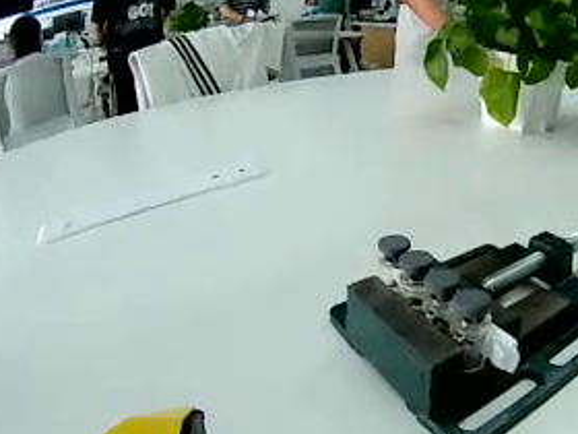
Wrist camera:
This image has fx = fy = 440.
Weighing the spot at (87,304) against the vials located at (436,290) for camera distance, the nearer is the vials located at (436,290).
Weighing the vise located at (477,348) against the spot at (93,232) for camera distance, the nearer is the vise located at (477,348).
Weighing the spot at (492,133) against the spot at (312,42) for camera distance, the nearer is the spot at (492,133).
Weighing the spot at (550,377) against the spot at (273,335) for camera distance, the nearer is the spot at (550,377).
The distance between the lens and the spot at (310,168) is 554mm.
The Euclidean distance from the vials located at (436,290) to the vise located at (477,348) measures 36mm.
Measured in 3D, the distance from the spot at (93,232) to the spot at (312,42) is 2769mm.
